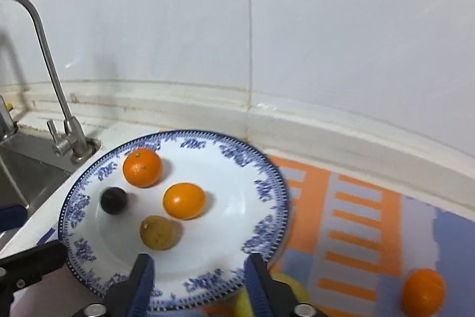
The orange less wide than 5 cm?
Yes.
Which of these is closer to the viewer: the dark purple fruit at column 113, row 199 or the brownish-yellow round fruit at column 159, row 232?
The brownish-yellow round fruit.
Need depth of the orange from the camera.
22.0 cm.
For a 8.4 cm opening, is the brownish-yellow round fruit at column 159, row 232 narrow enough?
Yes.
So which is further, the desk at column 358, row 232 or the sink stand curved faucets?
The sink stand curved faucets.
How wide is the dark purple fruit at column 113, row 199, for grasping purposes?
2.8 cm.
